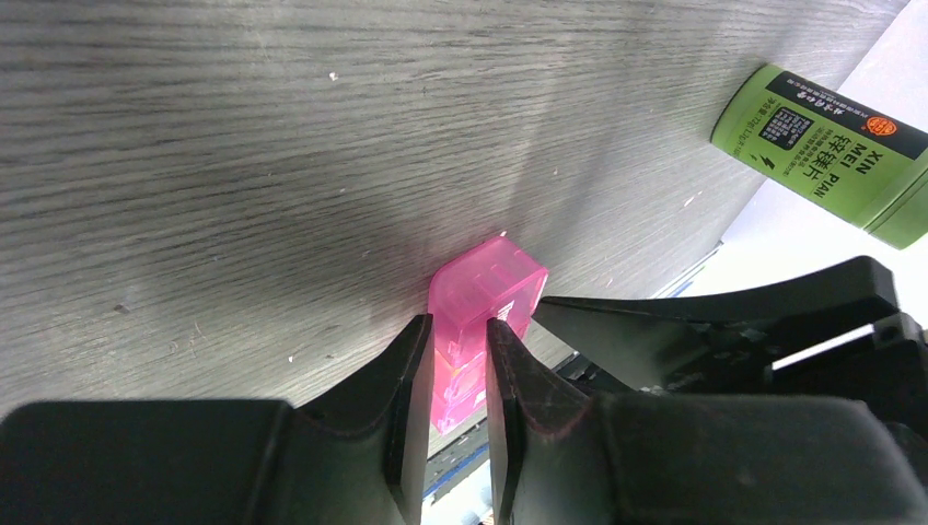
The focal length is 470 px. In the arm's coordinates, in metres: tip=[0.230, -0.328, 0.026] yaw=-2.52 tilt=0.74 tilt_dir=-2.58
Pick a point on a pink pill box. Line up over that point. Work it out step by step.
Pink pill box: pixel (488, 284)
Going straight down, the gripper lands at: (453, 321)
Offset right in the picture ≈ 0.012 m
Offset up in the picture ≈ 0.013 m
Picture right, in the arm's axes = (cos(yaw), sin(yaw)) = (cos(-2.52), sin(-2.52)) = (-0.813, -0.582)
Picture up, in the arm's axes = (-sin(yaw), cos(yaw)) = (0.582, -0.813)
Move = offset right × picture right + offset up × picture up = 0.012 × (-0.813, -0.582) + 0.013 × (0.582, -0.813) = (-0.002, -0.018) m
Target = tip + move = (0.230, -0.328) + (-0.002, -0.018) = (0.228, -0.346) m
Length of the move = √((-0.002)² + (-0.018)²) = 0.018 m
Lined up already (within 0.02 m)? 0.018 < 0.02, so yes
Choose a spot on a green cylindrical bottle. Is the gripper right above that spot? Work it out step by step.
Green cylindrical bottle: pixel (839, 152)
Going straight down, the gripper lands at: (453, 321)
Offset right in the picture ≈ 0.197 m
Offset up in the picture ≈ -0.011 m (measured parallel to the ground, though from here the point appears above the landing spot)
Picture right, in the arm's axes = (cos(yaw), sin(yaw)) = (cos(-2.52), sin(-2.52)) = (-0.813, -0.582)
Picture up, in the arm's axes = (-sin(yaw), cos(yaw)) = (0.582, -0.813)
Move = offset right × picture right + offset up × picture up = 0.197 × (-0.813, -0.582) + (-0.011) × (0.582, -0.813) = (-0.167, -0.106) m
Target = tip + move = (0.230, -0.328) + (-0.167, -0.106) = (0.063, -0.434) m
Length of the move = √((-0.167)² + (-0.106)²) = 0.198 m
Lined up (within 0.02 m)? 0.198 ≥ 0.02, so no
